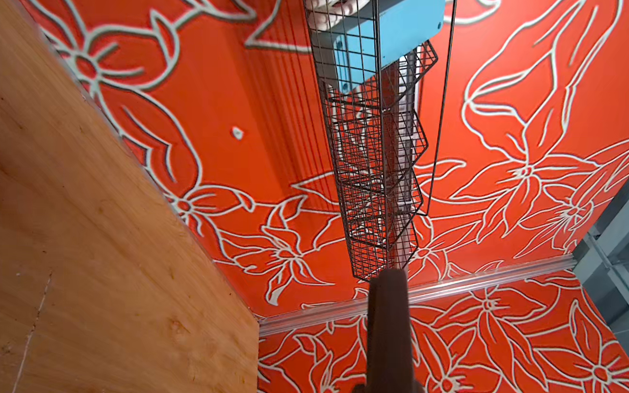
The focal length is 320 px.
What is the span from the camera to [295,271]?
2.585 ft

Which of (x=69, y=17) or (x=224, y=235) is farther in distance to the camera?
(x=224, y=235)

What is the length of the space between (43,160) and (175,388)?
1.014 feet

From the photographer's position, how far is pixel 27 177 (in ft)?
1.119

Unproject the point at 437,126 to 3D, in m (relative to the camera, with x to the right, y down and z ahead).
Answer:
(0.204, -0.108, 0.511)

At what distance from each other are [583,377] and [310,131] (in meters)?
0.849

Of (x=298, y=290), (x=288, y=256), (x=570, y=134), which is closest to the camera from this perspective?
(x=570, y=134)

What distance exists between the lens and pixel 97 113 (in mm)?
447

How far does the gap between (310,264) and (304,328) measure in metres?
0.246

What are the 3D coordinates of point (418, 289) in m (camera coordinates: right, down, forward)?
(0.303, 0.252, 0.885)

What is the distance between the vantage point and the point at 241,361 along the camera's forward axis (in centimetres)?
71.3

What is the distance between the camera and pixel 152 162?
544 mm

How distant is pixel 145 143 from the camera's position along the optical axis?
0.521 meters

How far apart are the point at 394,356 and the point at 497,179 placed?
2.126 feet

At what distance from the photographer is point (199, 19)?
41.3 cm

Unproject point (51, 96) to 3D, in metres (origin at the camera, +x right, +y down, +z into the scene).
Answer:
(-0.253, -0.091, 0.385)

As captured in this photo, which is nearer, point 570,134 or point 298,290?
point 570,134

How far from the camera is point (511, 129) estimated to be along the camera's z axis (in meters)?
0.525

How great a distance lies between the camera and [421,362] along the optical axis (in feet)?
2.579

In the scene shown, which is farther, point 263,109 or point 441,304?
point 441,304

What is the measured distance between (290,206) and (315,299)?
361 mm

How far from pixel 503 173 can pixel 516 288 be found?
44.5 cm

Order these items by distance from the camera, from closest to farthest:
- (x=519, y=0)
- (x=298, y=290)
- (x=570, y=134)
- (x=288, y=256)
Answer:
(x=519, y=0), (x=570, y=134), (x=288, y=256), (x=298, y=290)
